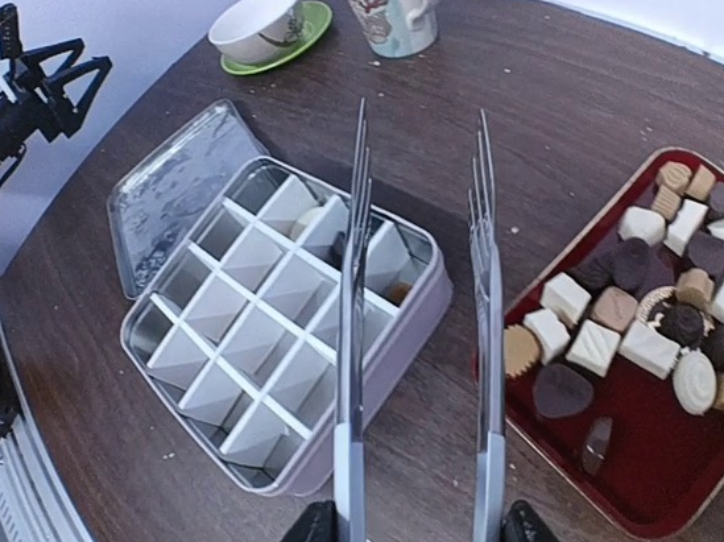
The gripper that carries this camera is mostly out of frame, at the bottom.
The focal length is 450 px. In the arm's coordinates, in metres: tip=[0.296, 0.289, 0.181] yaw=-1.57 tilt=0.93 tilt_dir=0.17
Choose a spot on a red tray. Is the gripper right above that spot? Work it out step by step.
Red tray: pixel (673, 458)
Spot straight below the gripper: (482, 508)
Error right in the image ≈ 0.117 m
Error up in the image ≈ 0.015 m
Image right, in the arm's axes = (cos(yaw), sin(yaw)) = (cos(-1.57), sin(-1.57)) = (0.001, -1.000)
Image up, in the arm's axes = (-sin(yaw), cos(yaw)) = (1.000, 0.001)
Move = error right × image right + error up × image up = 0.117 × (0.001, -1.000) + 0.015 × (1.000, 0.001) = (0.015, -0.117) m
Target = tip + move = (0.296, 0.289) + (0.015, -0.117) = (0.311, 0.172) m
Length of the move = √(0.015² + (-0.117)²) = 0.118 m
Lined up (within 0.02 m)? 0.118 ≥ 0.02, so no
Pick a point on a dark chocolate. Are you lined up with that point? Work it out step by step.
Dark chocolate: pixel (708, 252)
Spot straight below the gripper: (482, 508)
Error right in the image ≈ 0.165 m
Error up in the image ≈ 0.136 m
Image right, in the arm's axes = (cos(yaw), sin(yaw)) = (cos(-1.57), sin(-1.57)) = (0.001, -1.000)
Image up, in the arm's axes = (-sin(yaw), cos(yaw)) = (1.000, 0.001)
Move = error right × image right + error up × image up = 0.165 × (0.001, -1.000) + 0.136 × (1.000, 0.001) = (0.136, -0.165) m
Target = tip + move = (0.296, 0.289) + (0.136, -0.165) = (0.432, 0.124) m
Length of the move = √(0.136² + (-0.165)²) = 0.214 m
Lined up (within 0.02 m)? 0.214 ≥ 0.02, so no
